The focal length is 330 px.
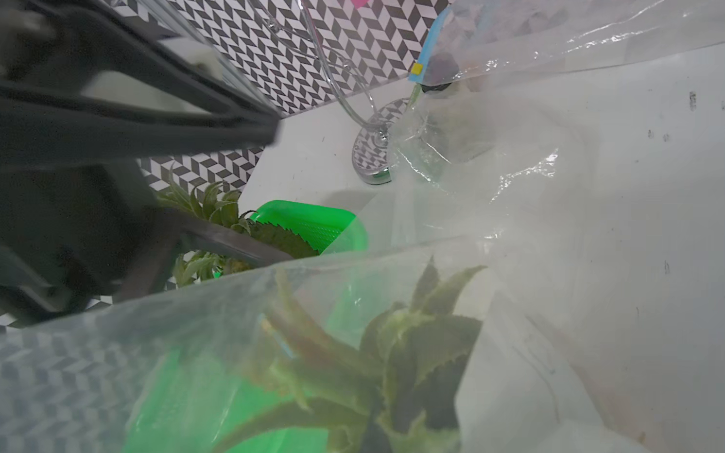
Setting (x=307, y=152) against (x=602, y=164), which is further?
(x=307, y=152)

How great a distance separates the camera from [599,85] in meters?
0.325

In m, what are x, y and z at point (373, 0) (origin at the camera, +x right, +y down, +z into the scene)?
(0.019, -0.328, 0.509)

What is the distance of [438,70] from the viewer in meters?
0.357

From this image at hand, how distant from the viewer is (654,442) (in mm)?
193

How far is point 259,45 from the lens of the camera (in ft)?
2.218

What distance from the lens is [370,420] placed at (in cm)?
19.9

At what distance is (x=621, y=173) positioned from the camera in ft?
0.907

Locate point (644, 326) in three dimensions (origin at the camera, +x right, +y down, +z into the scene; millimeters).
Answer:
(193, 64, 219)

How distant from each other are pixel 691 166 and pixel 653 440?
19.0 cm

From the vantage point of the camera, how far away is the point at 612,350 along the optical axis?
224 mm

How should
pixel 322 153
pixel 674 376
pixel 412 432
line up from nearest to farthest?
pixel 412 432 → pixel 674 376 → pixel 322 153

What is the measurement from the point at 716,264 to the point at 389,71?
53.4 centimetres

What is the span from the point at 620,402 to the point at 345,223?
264mm

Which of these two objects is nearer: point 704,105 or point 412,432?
point 412,432

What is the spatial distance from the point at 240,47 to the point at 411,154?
523 mm

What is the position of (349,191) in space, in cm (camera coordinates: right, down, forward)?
(-1.9, -5.1, 51.7)

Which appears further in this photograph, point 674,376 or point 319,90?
point 319,90

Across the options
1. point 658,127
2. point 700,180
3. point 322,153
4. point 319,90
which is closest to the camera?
point 700,180

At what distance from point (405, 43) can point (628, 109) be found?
0.363 m

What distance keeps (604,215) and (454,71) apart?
0.200 m

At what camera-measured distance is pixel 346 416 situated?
0.588 feet

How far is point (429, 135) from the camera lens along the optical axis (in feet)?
1.246
